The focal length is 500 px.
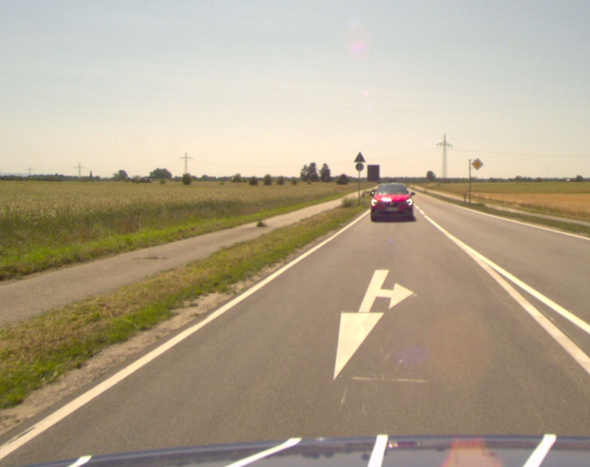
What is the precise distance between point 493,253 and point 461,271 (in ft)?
8.07

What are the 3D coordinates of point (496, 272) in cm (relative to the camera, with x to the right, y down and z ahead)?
(368, 71, 851)

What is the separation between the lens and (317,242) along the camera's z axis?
1485 centimetres

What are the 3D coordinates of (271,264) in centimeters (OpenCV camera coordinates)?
(-37, 63, 1100)

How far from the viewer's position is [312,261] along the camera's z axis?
11208 millimetres

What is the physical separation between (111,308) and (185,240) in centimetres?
975

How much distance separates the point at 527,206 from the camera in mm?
40710

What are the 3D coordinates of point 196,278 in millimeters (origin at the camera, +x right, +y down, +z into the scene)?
(-1635, 776, 9478)

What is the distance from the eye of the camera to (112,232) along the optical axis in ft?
56.0

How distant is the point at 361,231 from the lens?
17284mm

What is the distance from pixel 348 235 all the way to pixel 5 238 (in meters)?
9.02

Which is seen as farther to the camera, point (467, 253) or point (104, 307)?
point (467, 253)

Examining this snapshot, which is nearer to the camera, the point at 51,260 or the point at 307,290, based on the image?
the point at 307,290

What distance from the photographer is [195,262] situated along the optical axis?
1259 centimetres

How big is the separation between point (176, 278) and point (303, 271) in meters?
2.39

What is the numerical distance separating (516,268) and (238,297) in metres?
5.07

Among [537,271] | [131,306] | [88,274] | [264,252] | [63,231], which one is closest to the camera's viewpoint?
[131,306]

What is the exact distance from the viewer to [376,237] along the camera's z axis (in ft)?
50.2

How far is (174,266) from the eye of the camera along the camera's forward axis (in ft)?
39.9

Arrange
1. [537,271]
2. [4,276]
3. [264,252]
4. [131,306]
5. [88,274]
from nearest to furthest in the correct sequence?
1. [131,306]
2. [537,271]
3. [4,276]
4. [88,274]
5. [264,252]

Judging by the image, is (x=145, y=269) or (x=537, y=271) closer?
(x=537, y=271)

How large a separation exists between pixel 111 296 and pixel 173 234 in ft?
27.2

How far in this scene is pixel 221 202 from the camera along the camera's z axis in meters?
27.0
